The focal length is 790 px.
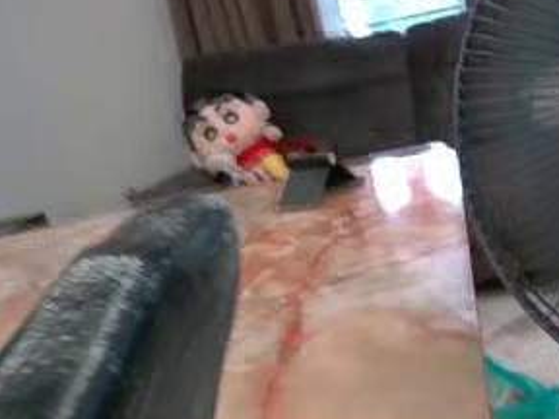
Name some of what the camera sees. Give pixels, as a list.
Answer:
- doll [239,134]

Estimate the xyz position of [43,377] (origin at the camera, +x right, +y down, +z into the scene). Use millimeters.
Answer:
(-18, 13, 63)

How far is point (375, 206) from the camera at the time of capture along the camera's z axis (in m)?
0.934

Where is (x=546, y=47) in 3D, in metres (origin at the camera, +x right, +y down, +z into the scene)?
(0.128, -0.078, 0.372)

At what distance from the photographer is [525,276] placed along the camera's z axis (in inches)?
15.86

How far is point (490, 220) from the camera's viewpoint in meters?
0.410

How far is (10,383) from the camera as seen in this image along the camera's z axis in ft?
0.207

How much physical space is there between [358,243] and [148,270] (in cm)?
73.1

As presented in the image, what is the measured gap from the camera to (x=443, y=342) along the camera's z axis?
1.698 ft

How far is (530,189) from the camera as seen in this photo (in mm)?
393

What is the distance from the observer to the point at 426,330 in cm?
54.3

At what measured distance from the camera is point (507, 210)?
1.325 ft
